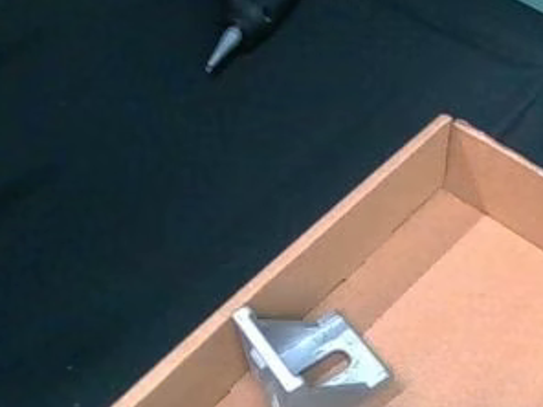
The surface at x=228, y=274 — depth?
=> 12 inches.
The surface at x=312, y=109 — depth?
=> 14 inches.
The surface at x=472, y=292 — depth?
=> 11 inches.
